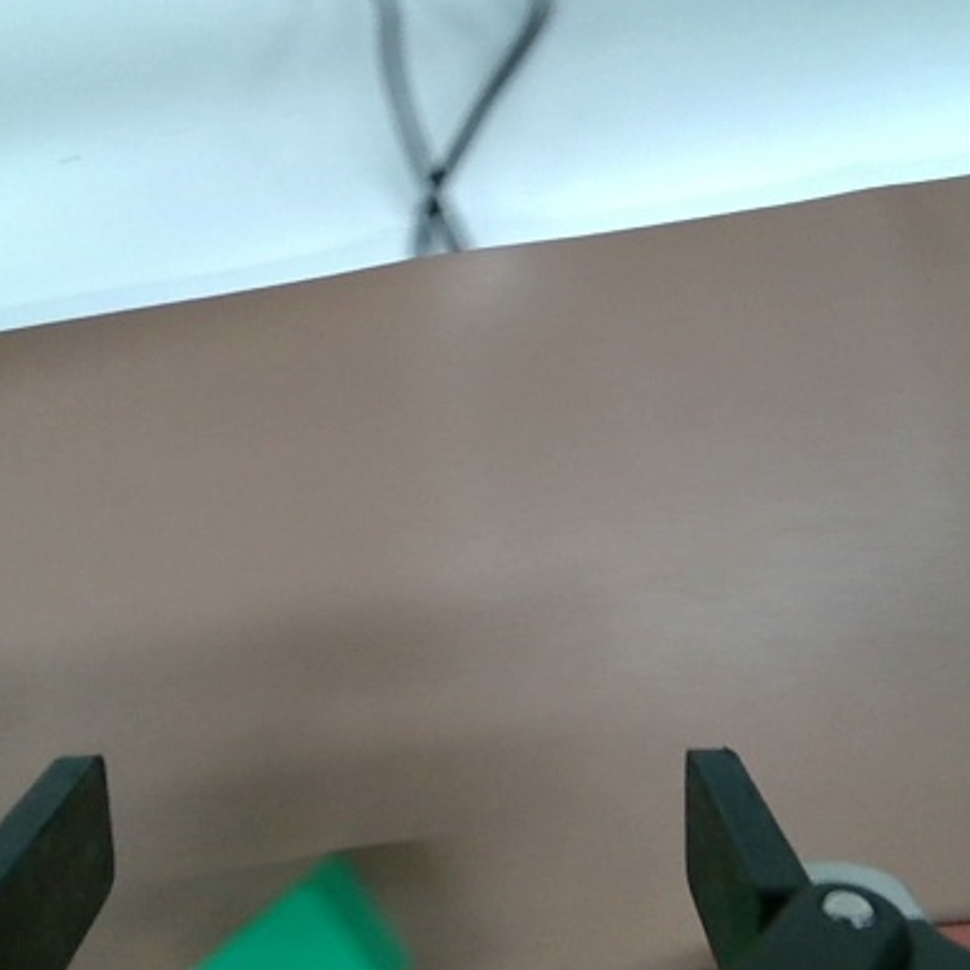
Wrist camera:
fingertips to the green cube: 3.5 cm to the left, 13.6 cm down and 14.2 cm forward
